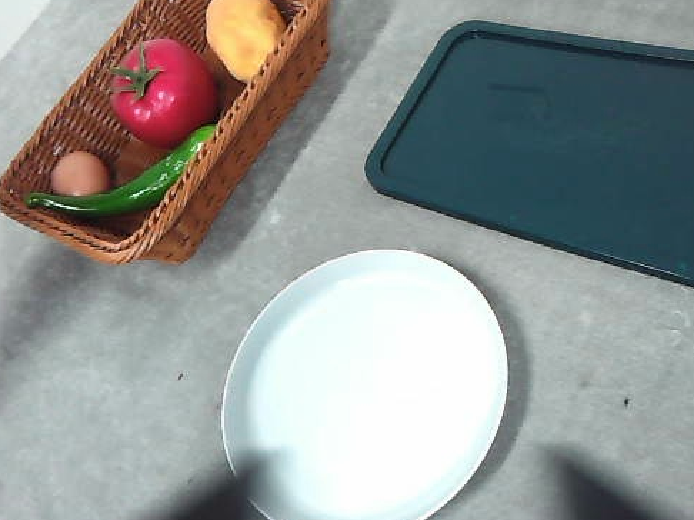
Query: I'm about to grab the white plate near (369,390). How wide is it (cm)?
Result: Best guess: 16.9 cm.
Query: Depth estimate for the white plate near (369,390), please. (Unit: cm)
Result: Somewhere near 40.6 cm.
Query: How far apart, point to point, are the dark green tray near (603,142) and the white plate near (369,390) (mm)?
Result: About 227 mm.
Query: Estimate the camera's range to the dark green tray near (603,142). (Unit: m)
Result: It's roughly 0.433 m from the lens.
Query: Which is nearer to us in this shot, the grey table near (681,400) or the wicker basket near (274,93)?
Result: the grey table
